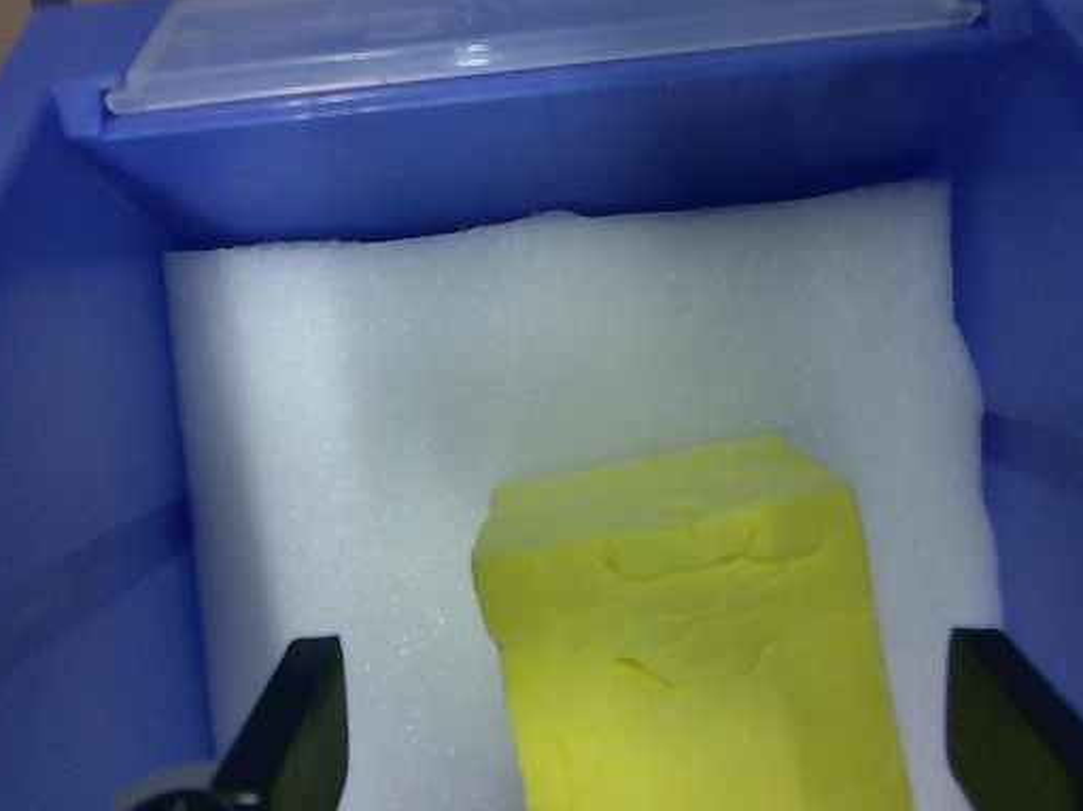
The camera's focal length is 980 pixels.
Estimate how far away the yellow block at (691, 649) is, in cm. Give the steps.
True size ≈ 5.9 cm
Endpoints: (504, 684), (876, 615)
Apparent size = √((876 − 504)² + (684 − 615)²) = 378 px
Distance from the camera = focal length × true size ÷ apparent size = 980 × 5.9 ÷ 378 = 15.3 cm
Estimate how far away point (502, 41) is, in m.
0.177
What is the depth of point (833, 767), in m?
0.153
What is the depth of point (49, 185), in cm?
16.9
